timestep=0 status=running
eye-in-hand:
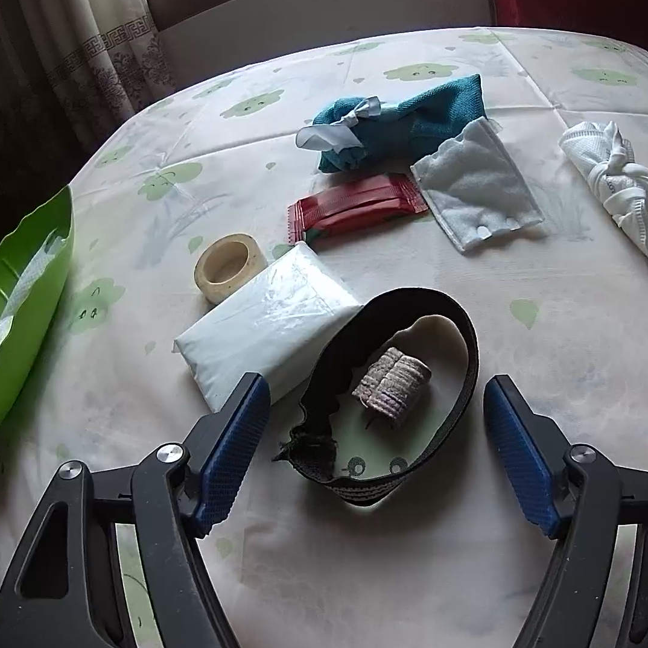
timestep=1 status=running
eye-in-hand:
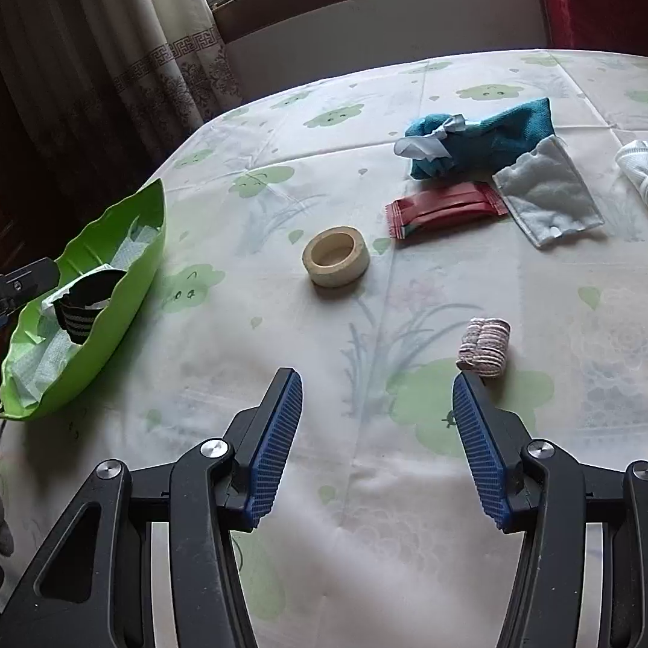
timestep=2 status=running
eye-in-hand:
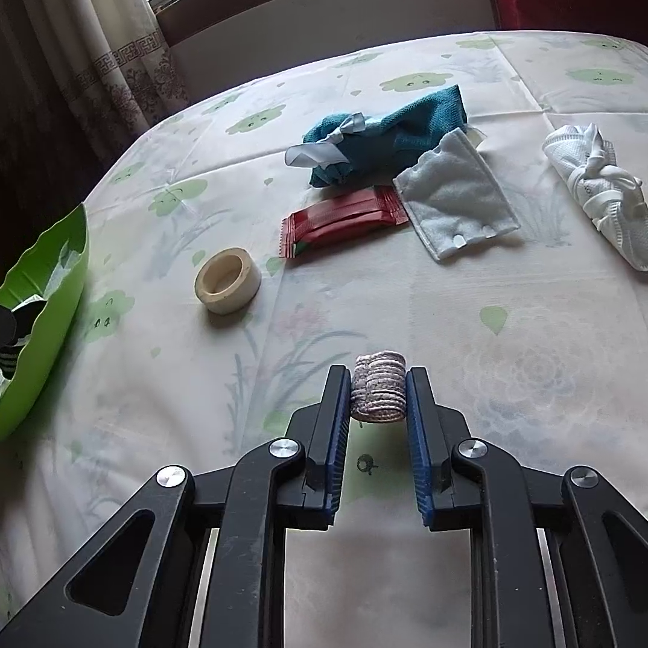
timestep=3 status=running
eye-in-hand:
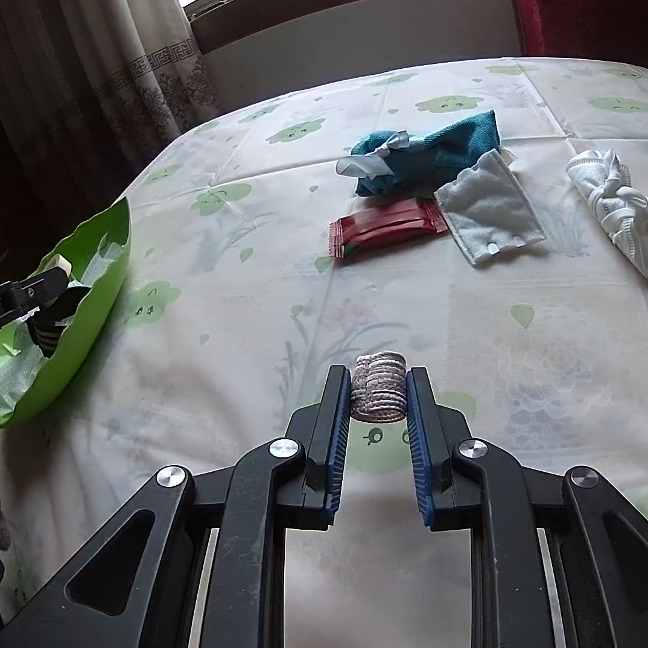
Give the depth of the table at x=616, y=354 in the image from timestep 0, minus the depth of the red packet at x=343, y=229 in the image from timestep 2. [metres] -0.071 m
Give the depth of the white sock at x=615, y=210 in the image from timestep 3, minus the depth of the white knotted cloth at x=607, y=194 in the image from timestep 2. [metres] 0.023 m
